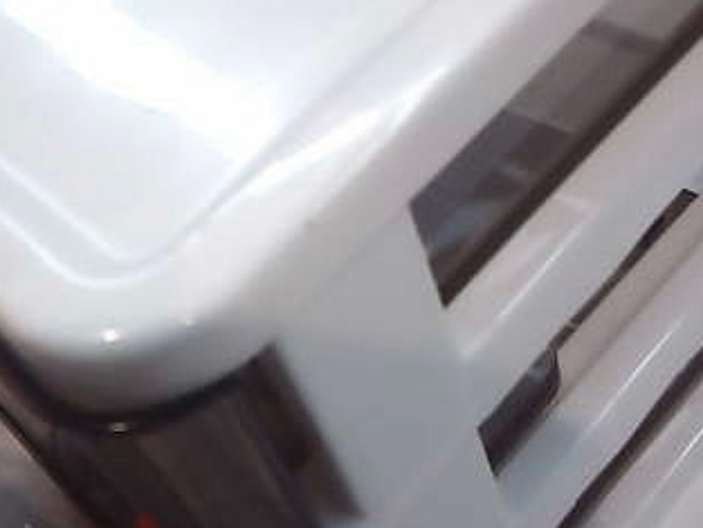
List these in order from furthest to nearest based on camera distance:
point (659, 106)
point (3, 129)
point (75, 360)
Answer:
point (659, 106), point (3, 129), point (75, 360)

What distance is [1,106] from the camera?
0.12 meters

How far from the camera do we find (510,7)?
4.17 inches

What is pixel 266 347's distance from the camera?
9.8cm

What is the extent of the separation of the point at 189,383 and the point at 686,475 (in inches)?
6.51

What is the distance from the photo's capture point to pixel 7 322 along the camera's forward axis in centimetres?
9.7

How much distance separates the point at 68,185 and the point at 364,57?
3.4 centimetres

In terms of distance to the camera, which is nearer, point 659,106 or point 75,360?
point 75,360

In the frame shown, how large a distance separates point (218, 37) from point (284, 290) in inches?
1.43

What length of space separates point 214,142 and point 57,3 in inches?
1.55

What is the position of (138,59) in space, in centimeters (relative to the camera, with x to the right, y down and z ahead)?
(-2.5, -2.4, 11.6)

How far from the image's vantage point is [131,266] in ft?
0.32

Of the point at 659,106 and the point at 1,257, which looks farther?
the point at 659,106

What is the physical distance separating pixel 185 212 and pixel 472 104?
0.104 ft

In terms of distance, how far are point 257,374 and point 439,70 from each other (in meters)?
0.04

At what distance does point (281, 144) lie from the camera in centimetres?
10.2

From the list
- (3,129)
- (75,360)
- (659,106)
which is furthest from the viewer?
(659,106)

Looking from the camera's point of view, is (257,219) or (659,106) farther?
(659,106)

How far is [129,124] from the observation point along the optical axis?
0.11 metres

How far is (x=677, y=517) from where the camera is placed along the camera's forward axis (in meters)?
0.23

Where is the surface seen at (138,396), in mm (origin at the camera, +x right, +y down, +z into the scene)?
(-20, 12, 95)

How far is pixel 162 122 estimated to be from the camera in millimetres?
108

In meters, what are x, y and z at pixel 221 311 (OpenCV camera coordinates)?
(-0.012, 0.004, 0.092)
